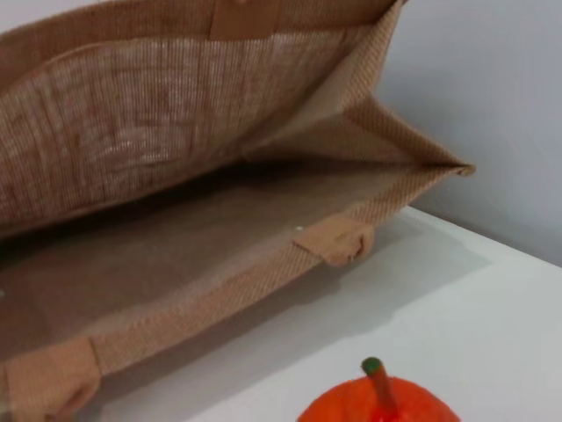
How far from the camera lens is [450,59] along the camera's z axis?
40.6cm

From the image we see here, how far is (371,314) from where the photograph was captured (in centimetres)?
32.3

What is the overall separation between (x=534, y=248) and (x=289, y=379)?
0.228 metres

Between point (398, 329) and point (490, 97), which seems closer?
point (398, 329)

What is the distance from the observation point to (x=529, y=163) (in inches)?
15.05

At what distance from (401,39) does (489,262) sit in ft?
0.643

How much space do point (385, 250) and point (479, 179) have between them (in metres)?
0.103

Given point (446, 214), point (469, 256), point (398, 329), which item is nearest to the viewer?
point (398, 329)

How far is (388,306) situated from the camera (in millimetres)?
329

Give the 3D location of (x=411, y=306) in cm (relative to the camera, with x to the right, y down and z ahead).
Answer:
(7.6, 5.8, 32.7)

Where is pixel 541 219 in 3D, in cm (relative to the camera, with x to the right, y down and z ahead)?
(18.5, 0.5, 39.0)

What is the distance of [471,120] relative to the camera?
1.344ft

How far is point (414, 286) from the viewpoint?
0.345m

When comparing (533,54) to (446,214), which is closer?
(533,54)

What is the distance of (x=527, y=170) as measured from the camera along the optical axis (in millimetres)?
385

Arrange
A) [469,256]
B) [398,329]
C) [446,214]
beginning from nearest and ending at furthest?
[398,329]
[469,256]
[446,214]

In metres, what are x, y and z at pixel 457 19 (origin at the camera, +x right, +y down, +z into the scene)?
(0.123, -0.140, 0.389)

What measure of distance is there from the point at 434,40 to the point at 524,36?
2.96 inches

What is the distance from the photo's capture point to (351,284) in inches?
13.83

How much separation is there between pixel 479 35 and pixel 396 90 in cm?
9.4

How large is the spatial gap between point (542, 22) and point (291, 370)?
0.266 m

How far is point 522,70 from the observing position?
36.2cm

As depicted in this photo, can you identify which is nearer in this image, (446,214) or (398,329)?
(398,329)
